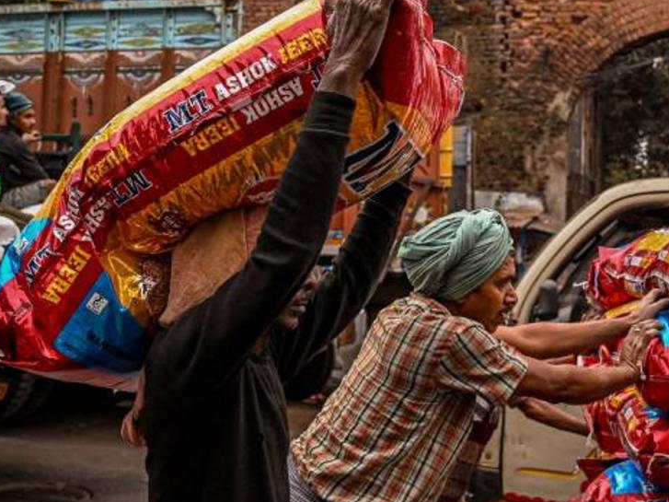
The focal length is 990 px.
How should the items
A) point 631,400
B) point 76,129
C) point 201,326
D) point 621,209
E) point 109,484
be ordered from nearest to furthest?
point 201,326, point 631,400, point 621,209, point 109,484, point 76,129

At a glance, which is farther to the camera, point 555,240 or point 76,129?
point 76,129

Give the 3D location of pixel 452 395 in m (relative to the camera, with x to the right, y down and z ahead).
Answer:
(0.27, 0.33, 2.22)

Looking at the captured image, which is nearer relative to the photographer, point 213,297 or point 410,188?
point 213,297

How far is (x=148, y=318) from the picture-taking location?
1.55m

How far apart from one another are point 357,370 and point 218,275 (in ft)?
2.98

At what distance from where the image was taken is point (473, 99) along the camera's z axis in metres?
13.9

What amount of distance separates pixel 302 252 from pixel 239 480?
1.23 ft

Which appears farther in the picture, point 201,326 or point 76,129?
point 76,129

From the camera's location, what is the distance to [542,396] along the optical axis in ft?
7.15

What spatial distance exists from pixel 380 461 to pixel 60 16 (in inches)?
385

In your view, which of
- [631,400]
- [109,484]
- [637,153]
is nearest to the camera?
[631,400]

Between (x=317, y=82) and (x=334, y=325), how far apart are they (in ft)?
1.80

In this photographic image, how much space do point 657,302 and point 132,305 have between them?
1697 mm

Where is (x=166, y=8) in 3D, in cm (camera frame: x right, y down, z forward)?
(-178, -257, 1050)

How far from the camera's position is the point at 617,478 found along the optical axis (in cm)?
273

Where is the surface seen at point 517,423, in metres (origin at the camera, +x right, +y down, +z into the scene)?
(0.77, 0.72, 4.10)

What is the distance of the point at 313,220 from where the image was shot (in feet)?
4.63

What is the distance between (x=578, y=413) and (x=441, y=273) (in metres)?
1.98

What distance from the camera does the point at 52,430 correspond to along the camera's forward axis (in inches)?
290

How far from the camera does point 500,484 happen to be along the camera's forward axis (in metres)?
4.11

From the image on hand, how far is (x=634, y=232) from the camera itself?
4.41 meters

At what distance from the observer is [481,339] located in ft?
6.99
